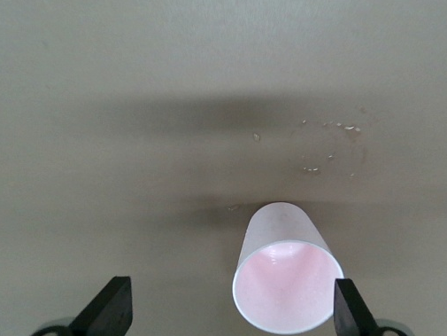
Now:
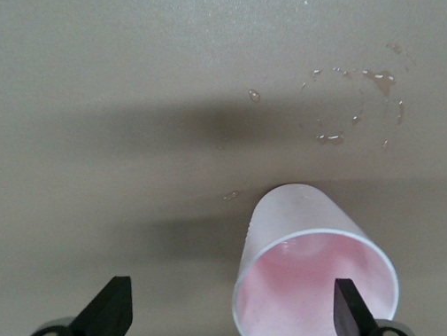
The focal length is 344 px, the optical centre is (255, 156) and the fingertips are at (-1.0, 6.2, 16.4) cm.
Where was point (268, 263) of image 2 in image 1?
[259, 260]
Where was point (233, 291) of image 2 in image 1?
[233, 278]
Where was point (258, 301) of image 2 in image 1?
[249, 286]
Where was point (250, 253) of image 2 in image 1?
[246, 252]
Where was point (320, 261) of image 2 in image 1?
[296, 261]
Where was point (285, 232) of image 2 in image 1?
[272, 240]
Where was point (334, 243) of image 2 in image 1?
[306, 251]
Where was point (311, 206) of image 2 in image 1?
[292, 222]
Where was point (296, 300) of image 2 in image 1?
[277, 287]
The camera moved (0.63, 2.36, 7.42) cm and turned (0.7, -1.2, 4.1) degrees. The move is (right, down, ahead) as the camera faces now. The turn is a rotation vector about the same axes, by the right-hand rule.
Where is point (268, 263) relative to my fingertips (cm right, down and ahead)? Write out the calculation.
Same point in image 1: (259, 260)
Lens distortion: small
Without the rotation = (259, 260) rotated by (-0.7, 1.2, -4.1) degrees = (274, 264)
Parallax in x = 274 - 268 = 6 px, too small to triangulate
Depth by eye ≈ 22.8 cm
Right of the camera = (x - centre x) × depth / focal length = (268 - 255) × 22.8 / 344 = 0.9 cm
Down from the camera = (y - centre y) × depth / focal length = (263 - 156) × 22.8 / 344 = 7.1 cm
Offset = (right, down, depth) - fingertips = (0.9, 7.1, 22.8) - (-1.0, 6.2, 16.4) = (1.9, 0.9, 6.4) cm
Between the fingers? no
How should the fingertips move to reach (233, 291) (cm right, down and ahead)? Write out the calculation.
Same point in image 1: (233, 278)
Lens distortion: small
Without the rotation = (233, 278) rotated by (-0.7, 1.2, -4.1) degrees = (249, 284)
Parallax in x = 249 - 233 = 16 px
Pixels from centre = 249 - 255 = -6 px
Depth = (focal length × move right - pixels from centre × move ahead) / parallax = (344 × 0.63 - (-6) × 7.42) / 16 = (216.72 - (-44.52)) / 16 = 261.24 / 16 = 16.3 cm
Right of the camera = (x - centre x) × depth / focal length = (233 - 255) × 16.3 / 344 = -1.0 cm
Down from the camera = (y - centre y) × depth / focal length = (291 - 156) × 16.3 / 344 = 6.4 cm
Offset = (right, down, depth) - fingertips = (-1.0, 6.4, 16.3) - (-1.0, 6.2, 16.4) = (0.0, 0.2, -0.1) cm
Between the fingers? yes
